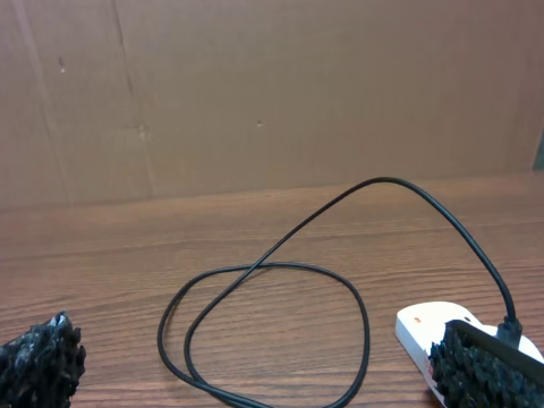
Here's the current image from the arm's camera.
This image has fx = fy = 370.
> Which of the two, the surface at (214, 252) or the surface at (317, 183), is further from the camera? Format: JSON
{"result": "surface at (317, 183)"}
> Could you estimate how far the surface at (473, 118) is from the camera, in centimetres? Format: JSON
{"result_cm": 60.5}
> The surface at (207, 264) is it farther from camera than the surface at (341, 187)? Format: JSON
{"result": false}
> The surface at (542, 98) is it farther from camera than the surface at (1, 256)? Format: JSON
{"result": true}
